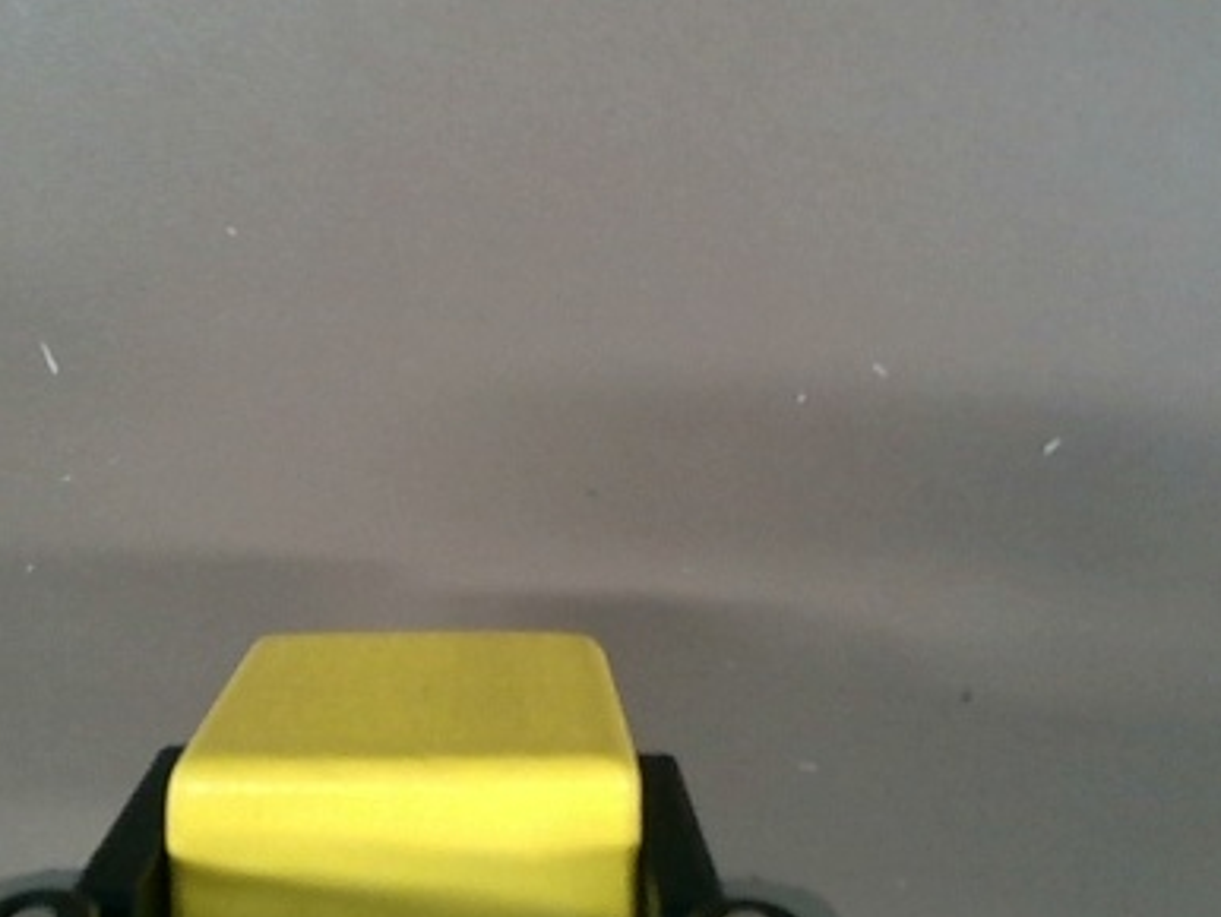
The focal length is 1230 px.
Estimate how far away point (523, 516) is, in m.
0.238
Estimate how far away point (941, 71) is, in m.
0.220
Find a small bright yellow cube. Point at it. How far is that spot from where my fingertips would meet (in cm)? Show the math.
Where the fingertips would meet: at (427, 820), depth ≈ 16.4 cm
Small bright yellow cube: at (406, 811), depth ≈ 12.9 cm
Ahead = object depth - fingertip depth = 12.9 - 16.4 = -3.5 cm
Right of the fingertips ≈ 0.0 cm
Down from the fingertips ≈ -1.4 cm
Distance = √(ahead² + right² + down²) = √((-3.5)² + 0.0² + (-1.4)²) = 3.8 cm
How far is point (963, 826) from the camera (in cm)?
24.8
